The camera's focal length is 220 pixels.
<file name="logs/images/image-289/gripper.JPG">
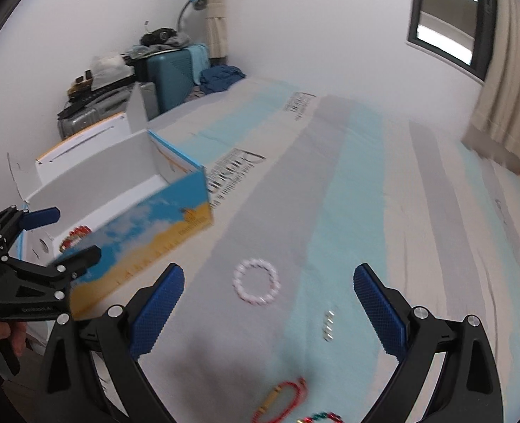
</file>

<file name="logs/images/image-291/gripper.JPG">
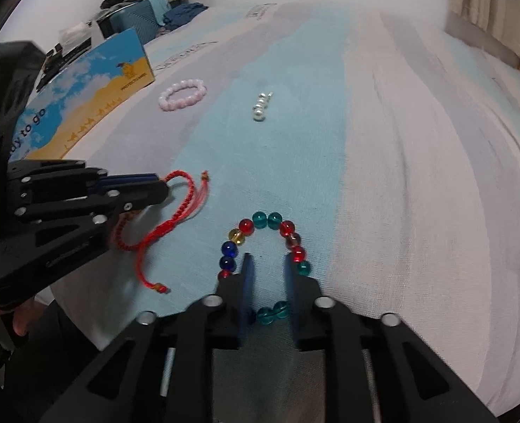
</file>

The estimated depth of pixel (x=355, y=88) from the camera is 21.2cm.
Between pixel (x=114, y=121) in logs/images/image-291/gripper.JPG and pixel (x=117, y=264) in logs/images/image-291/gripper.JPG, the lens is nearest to pixel (x=117, y=264) in logs/images/image-291/gripper.JPG.
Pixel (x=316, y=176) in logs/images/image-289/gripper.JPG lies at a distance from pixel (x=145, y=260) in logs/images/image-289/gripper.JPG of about 41.4cm.
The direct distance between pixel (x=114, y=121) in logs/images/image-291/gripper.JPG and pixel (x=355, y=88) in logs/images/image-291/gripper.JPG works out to 33.6cm.
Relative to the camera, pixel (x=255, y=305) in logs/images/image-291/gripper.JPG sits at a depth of 11.4cm.
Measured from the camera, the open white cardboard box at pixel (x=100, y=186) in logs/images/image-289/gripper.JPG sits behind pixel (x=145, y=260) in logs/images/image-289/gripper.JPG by 8.1cm.
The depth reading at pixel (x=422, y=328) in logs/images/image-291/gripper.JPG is 8.6cm.
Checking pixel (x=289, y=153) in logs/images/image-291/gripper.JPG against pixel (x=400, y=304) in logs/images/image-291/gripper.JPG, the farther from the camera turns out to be pixel (x=289, y=153) in logs/images/image-291/gripper.JPG.
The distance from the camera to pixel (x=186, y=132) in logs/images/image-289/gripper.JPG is 65.3cm.
